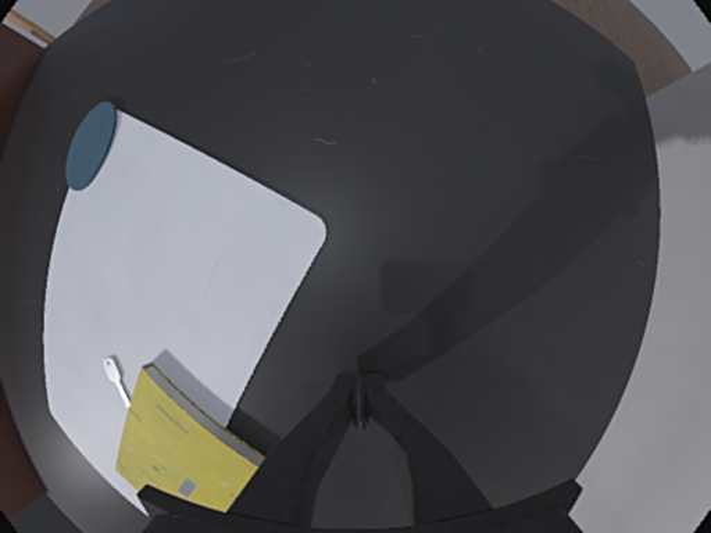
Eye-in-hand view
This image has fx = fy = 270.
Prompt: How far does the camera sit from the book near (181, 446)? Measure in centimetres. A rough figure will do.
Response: 13

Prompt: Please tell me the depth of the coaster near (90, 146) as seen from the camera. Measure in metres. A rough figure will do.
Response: 0.14

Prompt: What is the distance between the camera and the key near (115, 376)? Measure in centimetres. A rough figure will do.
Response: 14

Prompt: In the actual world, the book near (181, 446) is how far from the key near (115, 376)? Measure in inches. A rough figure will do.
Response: 3

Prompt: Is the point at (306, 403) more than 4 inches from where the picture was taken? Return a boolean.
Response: True

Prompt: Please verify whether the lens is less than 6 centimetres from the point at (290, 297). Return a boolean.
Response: False

